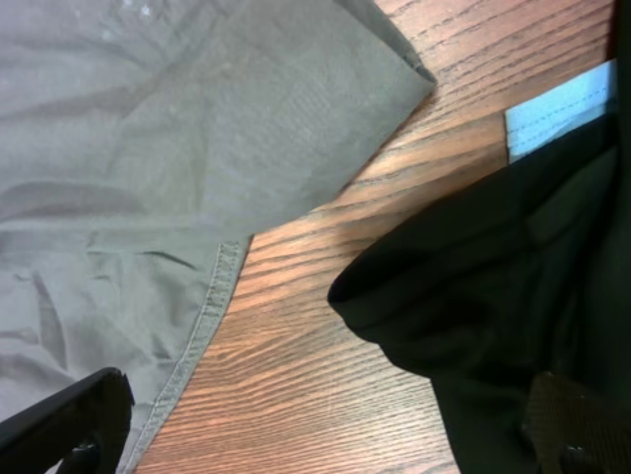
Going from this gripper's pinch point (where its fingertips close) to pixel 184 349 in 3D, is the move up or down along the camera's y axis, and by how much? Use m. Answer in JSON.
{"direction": "down", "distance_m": 0.030}

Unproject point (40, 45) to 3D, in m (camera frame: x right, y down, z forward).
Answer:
(-0.140, -0.098, 0.219)

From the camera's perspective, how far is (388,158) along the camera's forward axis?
193 mm

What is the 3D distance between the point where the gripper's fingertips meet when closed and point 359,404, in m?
0.147

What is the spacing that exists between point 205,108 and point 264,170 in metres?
0.041

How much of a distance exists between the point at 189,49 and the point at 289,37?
49 mm

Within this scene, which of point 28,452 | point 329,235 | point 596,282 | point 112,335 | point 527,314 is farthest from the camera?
point 112,335

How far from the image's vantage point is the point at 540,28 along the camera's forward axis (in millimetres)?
166

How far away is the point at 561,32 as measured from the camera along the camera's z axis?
16.5cm

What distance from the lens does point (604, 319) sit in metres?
0.163

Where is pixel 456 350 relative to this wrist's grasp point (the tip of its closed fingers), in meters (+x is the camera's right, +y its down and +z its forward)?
(0.059, 0.015, 0.089)

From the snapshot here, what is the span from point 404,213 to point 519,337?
7.5 centimetres

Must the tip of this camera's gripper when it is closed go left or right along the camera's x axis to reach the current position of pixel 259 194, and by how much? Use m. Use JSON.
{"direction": "left", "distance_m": 0.030}

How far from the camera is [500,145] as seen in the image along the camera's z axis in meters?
0.181

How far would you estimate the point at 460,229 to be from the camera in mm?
187

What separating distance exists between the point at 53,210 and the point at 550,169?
0.254 m

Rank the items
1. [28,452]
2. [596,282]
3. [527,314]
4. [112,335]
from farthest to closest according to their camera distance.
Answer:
[112,335]
[527,314]
[596,282]
[28,452]

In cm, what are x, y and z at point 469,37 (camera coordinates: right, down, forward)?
(6.4, -8.2, 17.3)

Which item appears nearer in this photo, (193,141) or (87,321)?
(193,141)

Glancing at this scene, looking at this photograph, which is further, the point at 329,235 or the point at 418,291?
the point at 329,235

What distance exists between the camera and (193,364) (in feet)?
0.810

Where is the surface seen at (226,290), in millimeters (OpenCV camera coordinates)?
(-47, 28, 230)

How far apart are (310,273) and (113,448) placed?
13.5cm

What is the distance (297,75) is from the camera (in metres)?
0.194

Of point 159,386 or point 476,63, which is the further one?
point 159,386

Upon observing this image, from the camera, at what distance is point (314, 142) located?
0.199 metres

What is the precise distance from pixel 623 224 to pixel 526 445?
11.2cm
